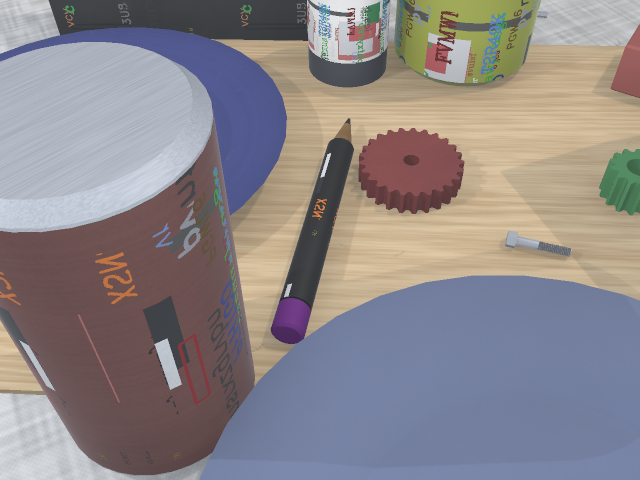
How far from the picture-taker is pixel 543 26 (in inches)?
16.22

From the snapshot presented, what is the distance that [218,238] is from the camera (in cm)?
16.7

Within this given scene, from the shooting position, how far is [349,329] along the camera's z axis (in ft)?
0.786

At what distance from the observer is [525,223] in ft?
0.963

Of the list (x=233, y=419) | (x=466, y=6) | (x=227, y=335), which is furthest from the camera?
(x=466, y=6)

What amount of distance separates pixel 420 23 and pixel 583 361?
0.636ft

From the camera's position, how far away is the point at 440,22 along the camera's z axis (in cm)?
33.6

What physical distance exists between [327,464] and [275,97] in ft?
0.612

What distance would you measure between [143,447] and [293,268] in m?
0.091

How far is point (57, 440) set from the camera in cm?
23.0

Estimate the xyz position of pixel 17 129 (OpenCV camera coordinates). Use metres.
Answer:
(-0.066, -0.024, 0.145)

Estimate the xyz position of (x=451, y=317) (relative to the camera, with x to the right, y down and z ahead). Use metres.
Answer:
(0.048, 0.028, 0.244)

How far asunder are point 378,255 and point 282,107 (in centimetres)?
9.3

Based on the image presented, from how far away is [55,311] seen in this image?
5.90 inches

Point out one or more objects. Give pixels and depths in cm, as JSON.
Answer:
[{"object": "bolt", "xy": [535, 244], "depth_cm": 27.9}, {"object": "can", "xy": [121, 253], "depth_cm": 14.1}]

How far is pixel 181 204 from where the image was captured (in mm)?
146

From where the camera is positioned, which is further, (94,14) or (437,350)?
(94,14)
